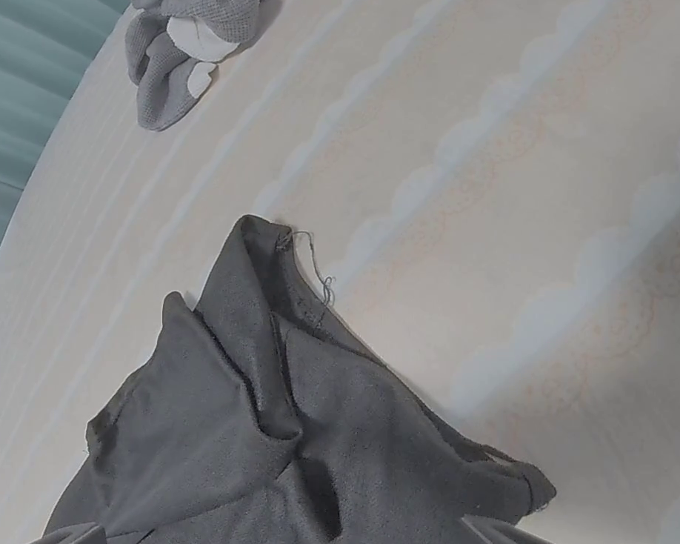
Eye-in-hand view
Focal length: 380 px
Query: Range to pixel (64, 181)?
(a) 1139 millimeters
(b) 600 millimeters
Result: b
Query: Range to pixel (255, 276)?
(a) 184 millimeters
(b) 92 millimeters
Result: a
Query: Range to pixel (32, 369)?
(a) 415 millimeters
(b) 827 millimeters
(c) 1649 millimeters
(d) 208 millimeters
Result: a
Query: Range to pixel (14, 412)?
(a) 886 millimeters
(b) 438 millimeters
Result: b
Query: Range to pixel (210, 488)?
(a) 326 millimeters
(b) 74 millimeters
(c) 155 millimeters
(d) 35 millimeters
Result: c
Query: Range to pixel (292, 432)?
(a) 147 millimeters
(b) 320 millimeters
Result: a
